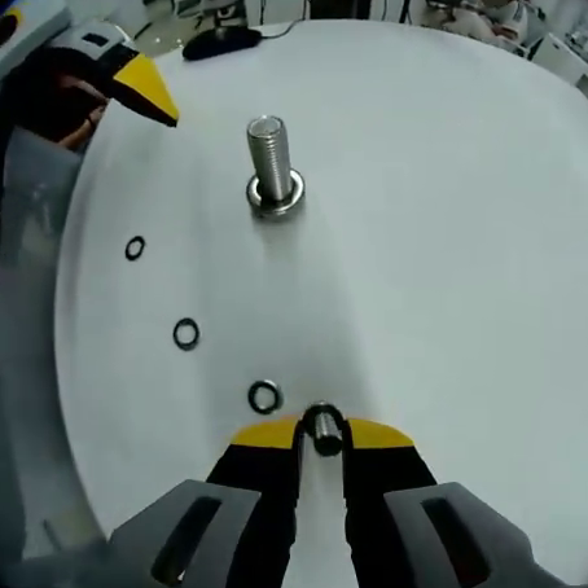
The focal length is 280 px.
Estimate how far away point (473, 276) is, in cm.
15.7
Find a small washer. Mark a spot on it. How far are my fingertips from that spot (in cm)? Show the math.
Where the fingertips would meet: pixel (318, 426), depth ≈ 12.5 cm
Small washer: pixel (264, 385), depth ≈ 14.3 cm
Ahead = object depth - fingertip depth = 14.3 - 12.5 = 1.8 cm
Right of the fingertips ≈ -2.9 cm
Down from the fingertips ≈ -1.6 cm
Total distance = √(ahead² + right² + down²) = √(1.8² + (-2.9)² + (-1.6)²) = 3.8 cm
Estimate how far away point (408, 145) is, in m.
0.185
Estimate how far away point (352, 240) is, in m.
0.163
